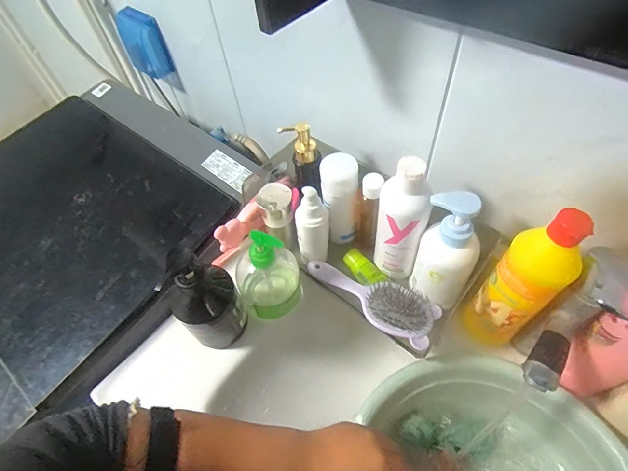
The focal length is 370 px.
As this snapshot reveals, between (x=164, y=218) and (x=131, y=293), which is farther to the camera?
(x=164, y=218)

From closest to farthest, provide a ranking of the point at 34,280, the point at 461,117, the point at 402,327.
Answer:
the point at 461,117, the point at 402,327, the point at 34,280

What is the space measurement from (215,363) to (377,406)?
0.238 meters

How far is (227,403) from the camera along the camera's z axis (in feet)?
1.594

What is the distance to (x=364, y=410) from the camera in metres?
0.475

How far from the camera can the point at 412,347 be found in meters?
0.456

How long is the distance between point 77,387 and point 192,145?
2.876 feet

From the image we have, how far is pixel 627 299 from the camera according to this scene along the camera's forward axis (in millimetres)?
291

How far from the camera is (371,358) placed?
58.4cm

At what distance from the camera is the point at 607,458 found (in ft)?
1.255

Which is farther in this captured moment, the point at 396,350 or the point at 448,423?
the point at 396,350

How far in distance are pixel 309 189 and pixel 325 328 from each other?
0.236 m

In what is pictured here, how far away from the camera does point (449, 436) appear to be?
0.491m

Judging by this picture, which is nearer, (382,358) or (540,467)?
(540,467)

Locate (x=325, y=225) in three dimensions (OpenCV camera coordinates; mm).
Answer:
(16, -14, 494)

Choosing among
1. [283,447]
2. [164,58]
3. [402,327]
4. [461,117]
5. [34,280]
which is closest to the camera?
[283,447]

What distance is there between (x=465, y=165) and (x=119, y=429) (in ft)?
1.435

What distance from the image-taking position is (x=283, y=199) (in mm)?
481

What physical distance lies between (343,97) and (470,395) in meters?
0.534

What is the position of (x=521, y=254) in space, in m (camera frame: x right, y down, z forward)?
(0.200, 0.018, 0.354)

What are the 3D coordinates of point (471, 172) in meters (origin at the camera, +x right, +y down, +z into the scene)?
(0.190, -0.076, 0.440)

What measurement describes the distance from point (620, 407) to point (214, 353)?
49.0 cm

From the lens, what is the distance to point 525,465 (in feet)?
1.548
